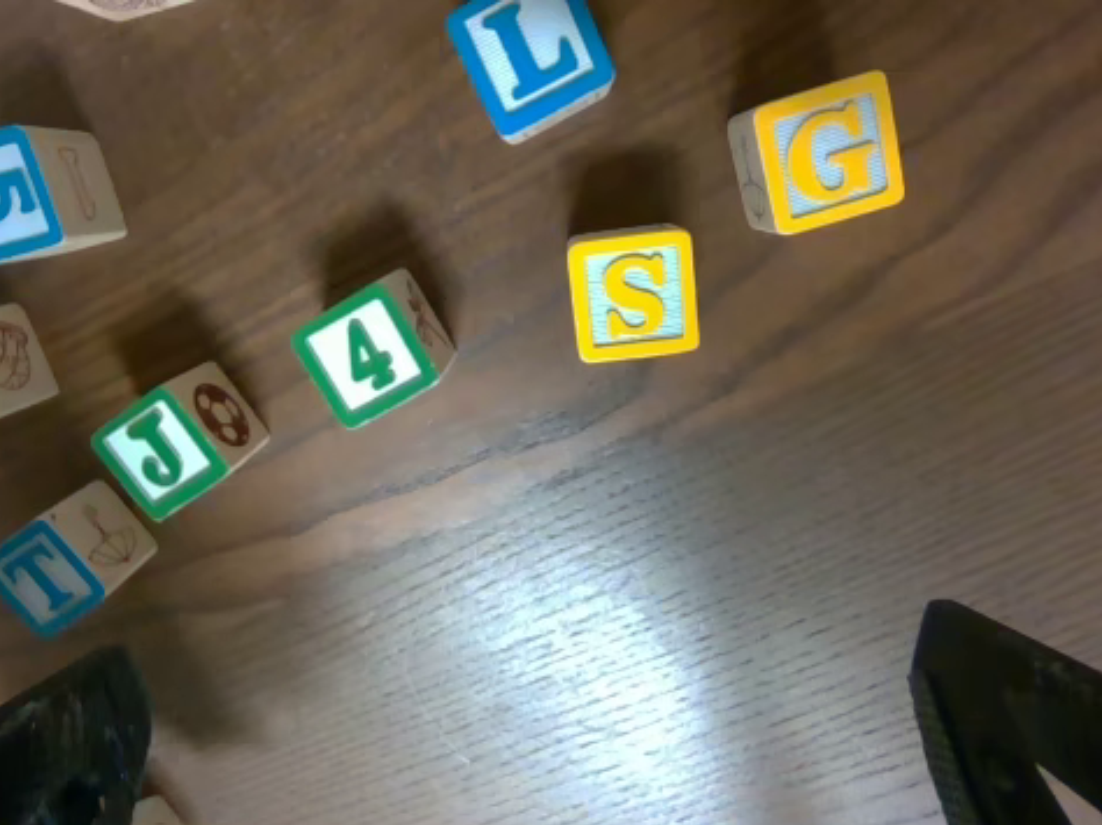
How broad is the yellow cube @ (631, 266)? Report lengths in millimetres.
30 mm
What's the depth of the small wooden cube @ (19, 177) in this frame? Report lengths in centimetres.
18.8 cm
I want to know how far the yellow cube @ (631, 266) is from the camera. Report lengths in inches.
7.2 in
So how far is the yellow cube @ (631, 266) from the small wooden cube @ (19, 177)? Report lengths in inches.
6.1 in
